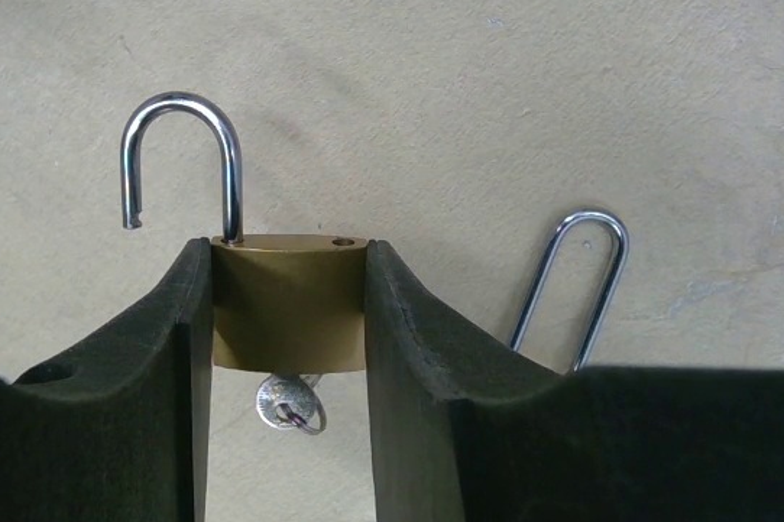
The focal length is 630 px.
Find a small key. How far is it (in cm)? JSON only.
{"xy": [287, 402], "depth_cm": 15.8}
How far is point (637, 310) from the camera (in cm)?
19.0
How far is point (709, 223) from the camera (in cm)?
18.2
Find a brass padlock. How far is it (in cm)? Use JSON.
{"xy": [287, 276], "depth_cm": 14.2}
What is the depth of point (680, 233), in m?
0.18
